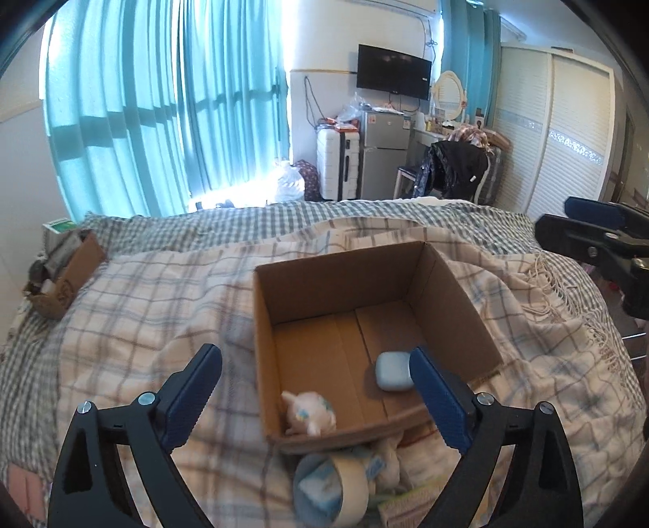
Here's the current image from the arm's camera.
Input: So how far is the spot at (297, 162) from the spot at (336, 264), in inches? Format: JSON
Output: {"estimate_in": 75.4}
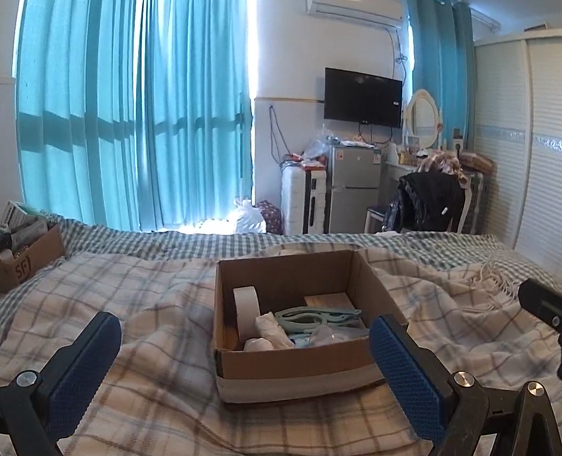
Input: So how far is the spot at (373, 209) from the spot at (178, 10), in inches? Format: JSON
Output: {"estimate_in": 88.4}
